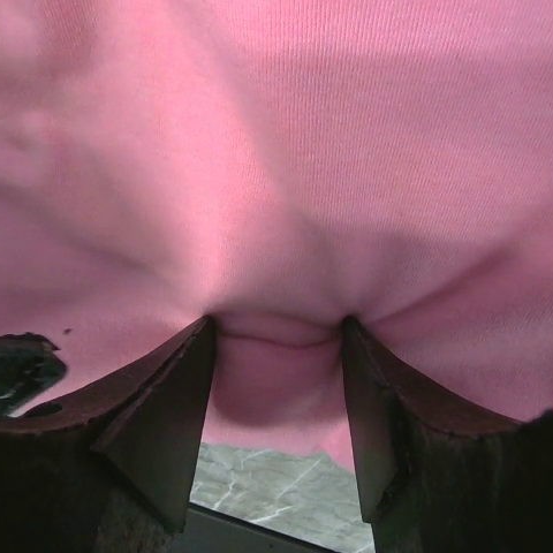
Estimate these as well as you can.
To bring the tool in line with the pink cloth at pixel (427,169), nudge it right.
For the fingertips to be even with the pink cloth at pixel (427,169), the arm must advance 10 mm.
